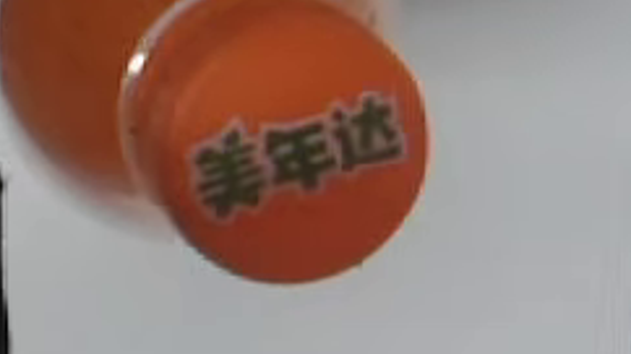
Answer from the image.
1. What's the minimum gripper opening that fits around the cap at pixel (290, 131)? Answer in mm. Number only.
28
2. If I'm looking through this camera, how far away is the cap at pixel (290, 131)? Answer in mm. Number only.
130
